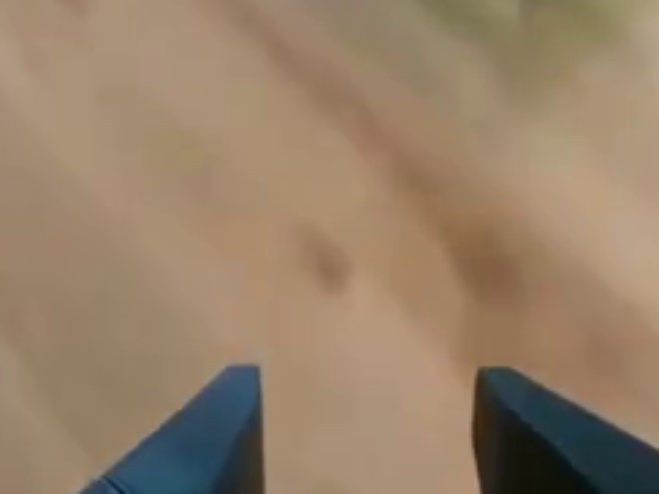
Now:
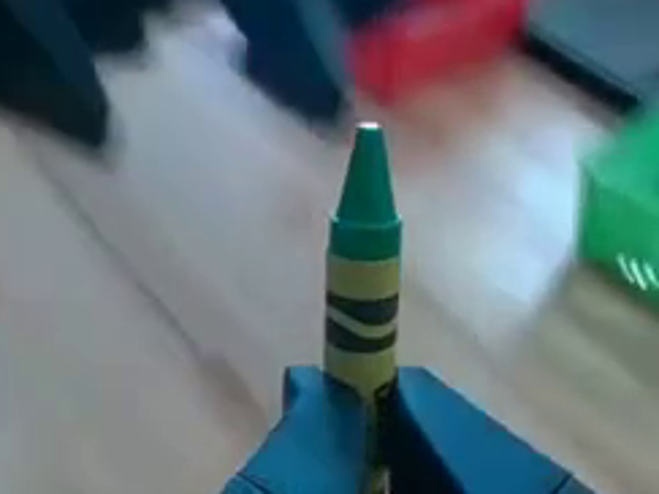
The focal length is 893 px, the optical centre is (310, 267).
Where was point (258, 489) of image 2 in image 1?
on the gripper
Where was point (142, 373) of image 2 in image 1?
out of view
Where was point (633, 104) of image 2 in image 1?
out of view
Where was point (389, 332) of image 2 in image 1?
moved
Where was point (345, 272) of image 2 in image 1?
moved
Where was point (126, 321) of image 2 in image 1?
out of view
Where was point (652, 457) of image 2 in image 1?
[427, 106]
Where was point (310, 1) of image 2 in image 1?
out of view
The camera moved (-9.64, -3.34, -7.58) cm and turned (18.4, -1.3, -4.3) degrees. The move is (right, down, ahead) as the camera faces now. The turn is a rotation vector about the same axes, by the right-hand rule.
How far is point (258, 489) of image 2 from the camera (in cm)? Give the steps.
Match in image 1: it moves with the camera, so can't triangulate
Depth ≈ 7.4 cm
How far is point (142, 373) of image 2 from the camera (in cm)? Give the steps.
Match in image 1: out of view, so can't triangulate
Depth ≈ 36.9 cm
